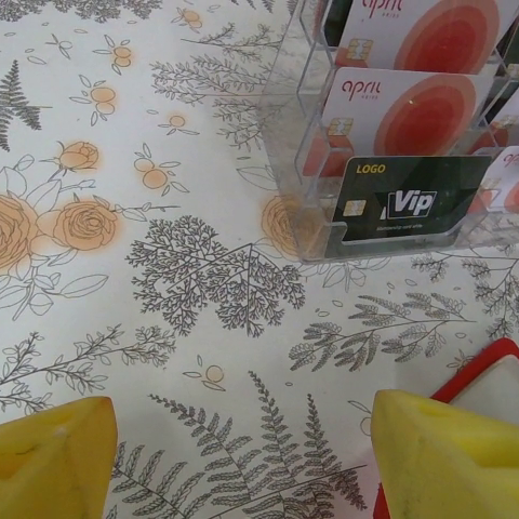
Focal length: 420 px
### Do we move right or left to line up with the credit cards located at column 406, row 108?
Right, as far as I can tell.

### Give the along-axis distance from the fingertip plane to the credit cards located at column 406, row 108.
Estimated 138mm.

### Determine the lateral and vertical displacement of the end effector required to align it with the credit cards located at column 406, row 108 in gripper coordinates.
The gripper should go 77mm to the right and 50mm up.

